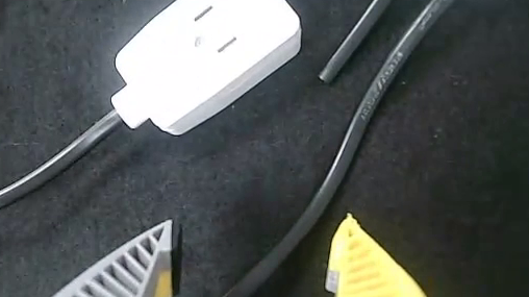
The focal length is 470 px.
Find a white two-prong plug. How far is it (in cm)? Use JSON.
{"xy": [230, 31], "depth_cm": 13.1}
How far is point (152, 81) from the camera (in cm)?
13.5
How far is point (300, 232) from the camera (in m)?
0.136
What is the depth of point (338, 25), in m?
0.143
